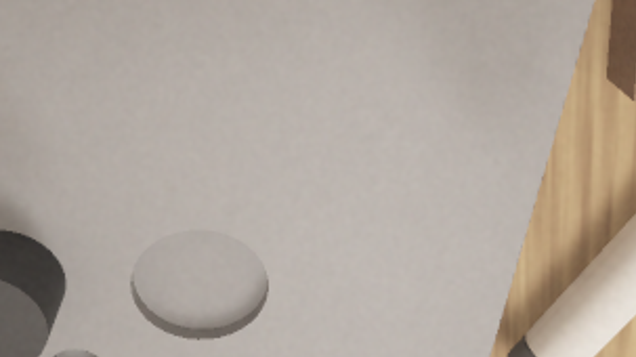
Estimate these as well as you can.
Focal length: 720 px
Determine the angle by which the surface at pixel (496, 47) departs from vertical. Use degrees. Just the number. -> 90
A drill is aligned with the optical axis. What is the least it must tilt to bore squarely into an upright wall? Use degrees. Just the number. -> 60
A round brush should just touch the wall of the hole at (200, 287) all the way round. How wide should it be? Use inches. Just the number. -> 1.1
